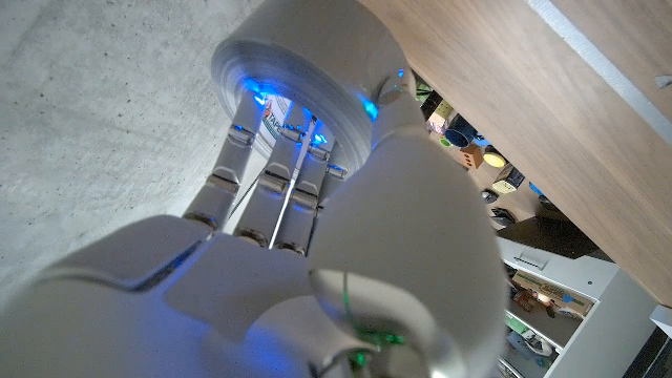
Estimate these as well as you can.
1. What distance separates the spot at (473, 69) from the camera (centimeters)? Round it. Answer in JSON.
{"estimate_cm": 47}
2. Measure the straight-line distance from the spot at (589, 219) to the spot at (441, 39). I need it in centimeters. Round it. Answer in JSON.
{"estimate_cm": 61}
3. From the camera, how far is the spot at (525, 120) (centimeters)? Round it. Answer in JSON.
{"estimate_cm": 49}
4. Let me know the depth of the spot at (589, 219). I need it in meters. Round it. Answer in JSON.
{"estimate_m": 0.62}
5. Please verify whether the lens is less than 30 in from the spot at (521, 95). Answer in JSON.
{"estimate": true}
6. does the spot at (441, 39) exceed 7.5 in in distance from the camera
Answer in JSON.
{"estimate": true}
